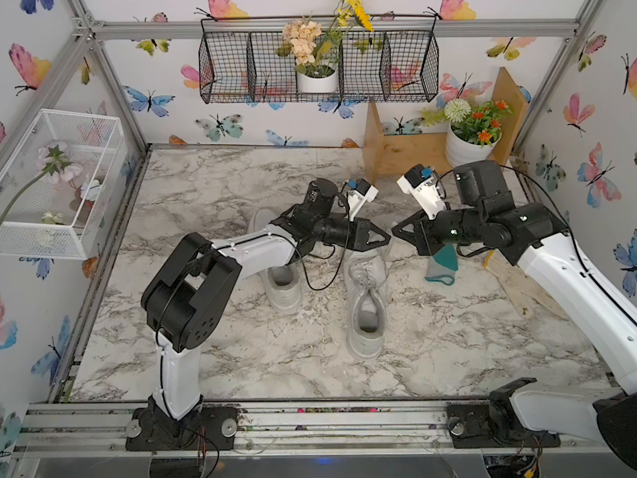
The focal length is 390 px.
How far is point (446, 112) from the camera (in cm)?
102.1
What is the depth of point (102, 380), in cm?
81.4
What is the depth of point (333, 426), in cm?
76.5
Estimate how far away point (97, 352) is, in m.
0.850
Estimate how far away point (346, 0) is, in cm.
83.2
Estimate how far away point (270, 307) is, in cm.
90.3
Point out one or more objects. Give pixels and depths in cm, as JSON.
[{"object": "aluminium front rail", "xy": [34, 436], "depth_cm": 75.1}, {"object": "pink artificial flower stem", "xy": [58, 166], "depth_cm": 75.7}, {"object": "white pot peach flowers", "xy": [313, 47], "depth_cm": 84.0}, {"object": "white wire mesh basket", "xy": [59, 192], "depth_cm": 75.3}]
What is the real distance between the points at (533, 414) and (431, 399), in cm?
22.9
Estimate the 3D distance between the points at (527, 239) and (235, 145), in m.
0.932
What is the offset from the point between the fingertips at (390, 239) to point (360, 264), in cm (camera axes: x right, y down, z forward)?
-5.7, 6.5, 6.2
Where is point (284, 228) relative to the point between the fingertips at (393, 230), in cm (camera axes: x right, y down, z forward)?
-20.7, -1.0, -4.8
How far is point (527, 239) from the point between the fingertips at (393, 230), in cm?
27.5
